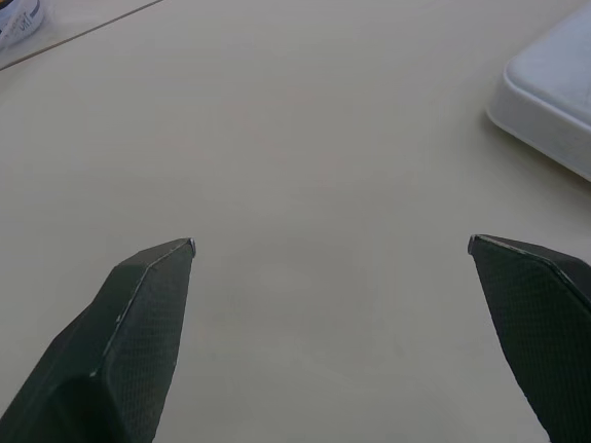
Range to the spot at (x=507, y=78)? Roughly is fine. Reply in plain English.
The spot at (x=507, y=78) sits about 0.18 metres away.
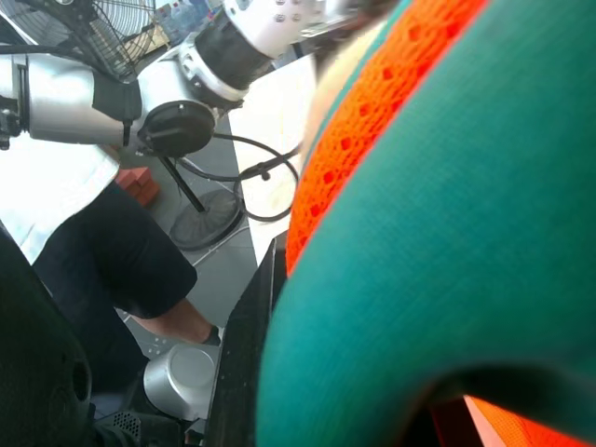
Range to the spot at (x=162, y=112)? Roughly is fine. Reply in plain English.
The spot at (x=162, y=112) sits about 0.30 metres away.
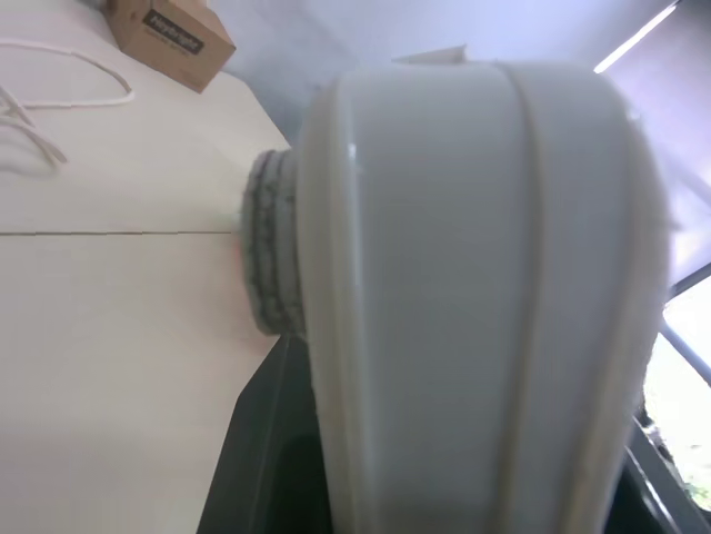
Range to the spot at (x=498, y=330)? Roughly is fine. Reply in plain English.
The spot at (x=498, y=330) sits about 0.05 metres away.
